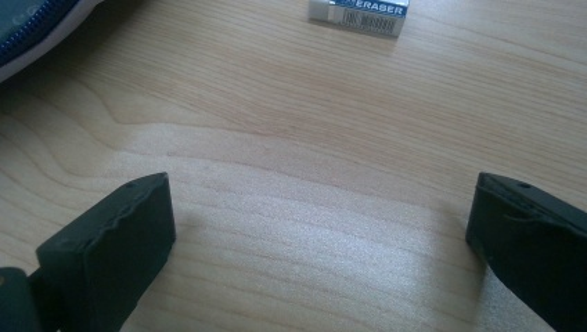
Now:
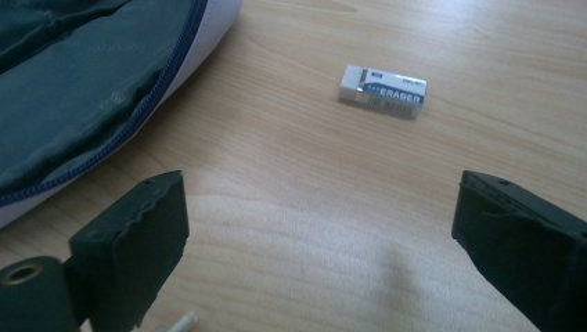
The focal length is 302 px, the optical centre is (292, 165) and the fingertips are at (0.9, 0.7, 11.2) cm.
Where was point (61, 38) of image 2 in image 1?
out of view
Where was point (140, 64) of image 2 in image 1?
out of view
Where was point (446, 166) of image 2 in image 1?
[434, 85]
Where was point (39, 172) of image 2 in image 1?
out of view
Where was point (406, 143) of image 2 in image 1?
[387, 62]
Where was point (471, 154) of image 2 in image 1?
[462, 72]
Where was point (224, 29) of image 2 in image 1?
out of view
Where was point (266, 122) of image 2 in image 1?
[224, 45]
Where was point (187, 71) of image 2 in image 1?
out of view
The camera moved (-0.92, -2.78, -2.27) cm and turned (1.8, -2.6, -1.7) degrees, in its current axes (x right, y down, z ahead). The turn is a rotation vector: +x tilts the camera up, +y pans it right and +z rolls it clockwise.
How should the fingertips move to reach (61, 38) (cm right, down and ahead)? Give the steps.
Same point in image 1: out of view, so can't triangulate
Estimated depth: about 18.7 cm
Right of the camera: about -14.5 cm
Down from the camera: about -8.0 cm
From the fingertips = (right, down, depth) - fingertips = (-14.5, -8.0, 18.7) - (0.9, 0.7, 11.2) = (-15.4, -8.7, 7.5) cm
Between the fingers? no
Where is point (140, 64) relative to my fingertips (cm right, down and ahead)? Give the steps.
Same point in image 1: out of view, so can't triangulate
Estimated depth: about 16.6 cm
Right of the camera: about -8.5 cm
Down from the camera: about -5.6 cm
From the fingertips = (right, down, depth) - fingertips = (-8.5, -5.6, 16.6) - (0.9, 0.7, 11.2) = (-9.4, -6.3, 5.4) cm
Between the fingers? no
